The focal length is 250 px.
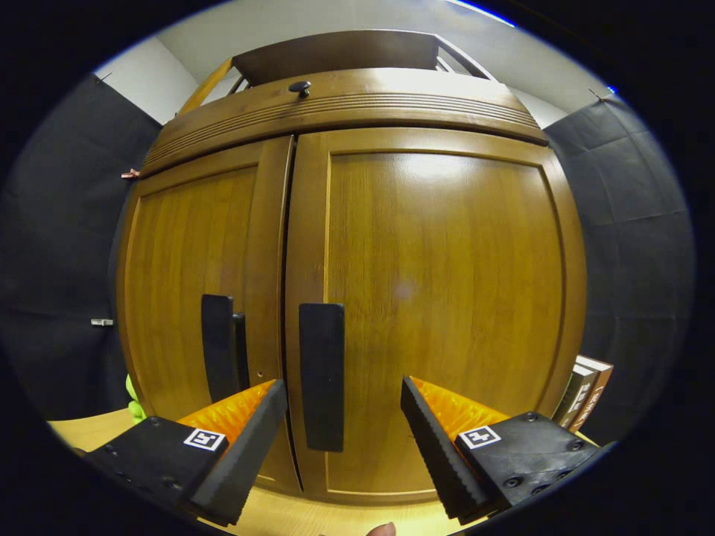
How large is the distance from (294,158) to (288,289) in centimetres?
14.7

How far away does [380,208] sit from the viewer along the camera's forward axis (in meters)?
0.19

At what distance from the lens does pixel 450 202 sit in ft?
0.60

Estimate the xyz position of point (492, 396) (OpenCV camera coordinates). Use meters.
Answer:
(0.124, 0.128, 0.160)

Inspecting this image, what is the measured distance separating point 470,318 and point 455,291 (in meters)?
0.03

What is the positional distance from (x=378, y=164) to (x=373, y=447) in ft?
0.99

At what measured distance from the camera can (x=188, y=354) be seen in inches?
7.72

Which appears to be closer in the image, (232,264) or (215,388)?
(215,388)

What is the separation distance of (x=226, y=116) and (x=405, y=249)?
12.35 inches

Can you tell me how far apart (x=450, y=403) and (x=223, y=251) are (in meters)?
0.23

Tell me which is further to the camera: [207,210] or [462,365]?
[207,210]

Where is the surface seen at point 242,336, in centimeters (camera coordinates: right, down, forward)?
(-10.1, 6.9, 18.4)

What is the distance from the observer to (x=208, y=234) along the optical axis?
0.21m

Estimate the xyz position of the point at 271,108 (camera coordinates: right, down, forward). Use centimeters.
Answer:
(-10.3, -23.1, 22.3)

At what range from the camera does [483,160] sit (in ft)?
0.60

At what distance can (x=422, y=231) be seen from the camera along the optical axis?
185 mm

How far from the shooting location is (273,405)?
4.46 inches

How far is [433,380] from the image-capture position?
170mm

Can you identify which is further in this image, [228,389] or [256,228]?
[256,228]

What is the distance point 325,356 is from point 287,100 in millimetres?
327

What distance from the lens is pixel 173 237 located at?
8.41 inches
